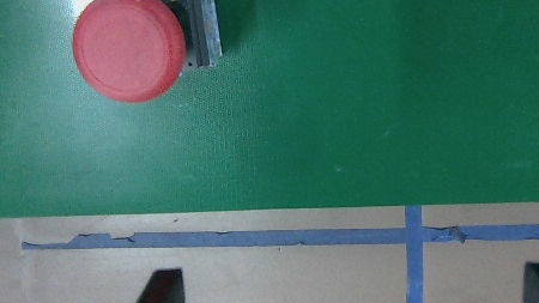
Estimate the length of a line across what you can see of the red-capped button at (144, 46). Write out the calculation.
Actual size ≈ 3.9 cm
Edge pixels: (73, 46), (185, 46)
Size in pixels = 185 - 73 = 112 px
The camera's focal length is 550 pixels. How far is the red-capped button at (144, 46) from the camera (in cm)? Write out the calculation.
Distance = focal length · actual size / size in pixels = 550 · 3.9 / 112 = 19.2 cm
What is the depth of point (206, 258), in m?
0.350
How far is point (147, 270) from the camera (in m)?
0.354
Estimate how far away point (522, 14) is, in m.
0.247
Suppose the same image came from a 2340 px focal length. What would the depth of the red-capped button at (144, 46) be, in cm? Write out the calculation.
Distance = focal length · actual size / size in pixels = 2340 · 3.9 / 112 = 81.5 cm
